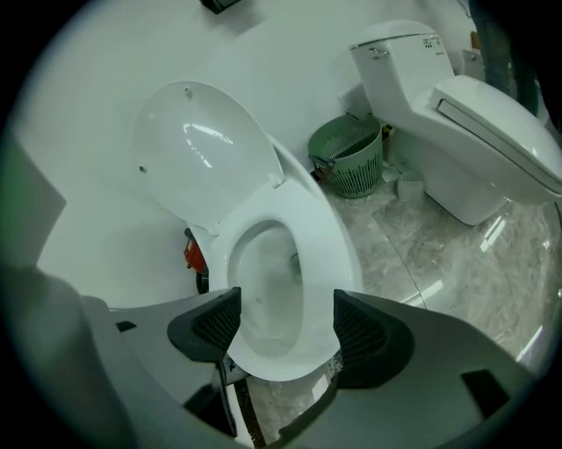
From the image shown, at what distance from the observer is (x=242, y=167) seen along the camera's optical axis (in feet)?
1.05

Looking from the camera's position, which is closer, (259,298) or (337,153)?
(259,298)

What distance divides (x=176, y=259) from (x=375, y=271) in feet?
3.56

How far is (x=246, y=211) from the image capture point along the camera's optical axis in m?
0.36

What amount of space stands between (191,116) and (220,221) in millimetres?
309

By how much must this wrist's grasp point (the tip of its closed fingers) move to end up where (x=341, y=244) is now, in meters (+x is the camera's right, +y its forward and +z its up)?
(0.102, 0.099, 0.022)

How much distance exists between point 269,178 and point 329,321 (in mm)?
335

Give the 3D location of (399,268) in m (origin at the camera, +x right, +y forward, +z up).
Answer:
(0.460, 0.415, -0.173)

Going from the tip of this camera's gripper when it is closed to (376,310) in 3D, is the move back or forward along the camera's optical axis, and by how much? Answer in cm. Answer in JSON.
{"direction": "back", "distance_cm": 5.5}

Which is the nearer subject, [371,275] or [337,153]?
[371,275]

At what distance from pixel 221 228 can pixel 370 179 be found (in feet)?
2.06

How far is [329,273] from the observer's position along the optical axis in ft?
0.64

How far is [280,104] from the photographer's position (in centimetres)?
47.4

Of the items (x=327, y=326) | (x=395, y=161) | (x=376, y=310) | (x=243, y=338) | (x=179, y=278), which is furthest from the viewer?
(x=179, y=278)

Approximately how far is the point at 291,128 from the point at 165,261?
102.0 cm

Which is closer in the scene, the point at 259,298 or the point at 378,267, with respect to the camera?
the point at 259,298

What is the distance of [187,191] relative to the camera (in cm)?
33.9

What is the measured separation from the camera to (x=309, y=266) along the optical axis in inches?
8.58

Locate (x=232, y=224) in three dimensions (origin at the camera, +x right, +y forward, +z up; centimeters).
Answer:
(-15.0, 37.8, 0.1)

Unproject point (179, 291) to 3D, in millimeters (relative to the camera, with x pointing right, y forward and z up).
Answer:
(-599, 606, -384)

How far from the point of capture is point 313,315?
180mm

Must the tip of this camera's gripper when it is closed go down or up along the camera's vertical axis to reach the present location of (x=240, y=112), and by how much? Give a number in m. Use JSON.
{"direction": "up", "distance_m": 0.295}

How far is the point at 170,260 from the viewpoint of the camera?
0.66 meters

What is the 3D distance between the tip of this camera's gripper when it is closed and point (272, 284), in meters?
0.36

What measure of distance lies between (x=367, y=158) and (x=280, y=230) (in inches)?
16.07

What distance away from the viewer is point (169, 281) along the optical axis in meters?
0.58

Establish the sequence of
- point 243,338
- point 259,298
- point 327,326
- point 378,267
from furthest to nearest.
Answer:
point 378,267 > point 259,298 > point 243,338 > point 327,326
